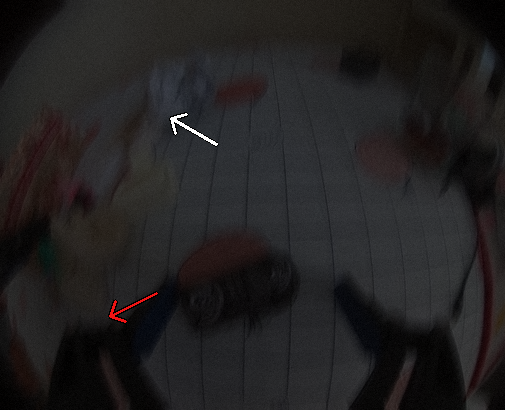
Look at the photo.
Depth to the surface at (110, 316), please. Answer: 4.7 in
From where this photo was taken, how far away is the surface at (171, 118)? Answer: 6.1 in
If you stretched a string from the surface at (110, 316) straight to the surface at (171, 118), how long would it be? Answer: 7.5 in
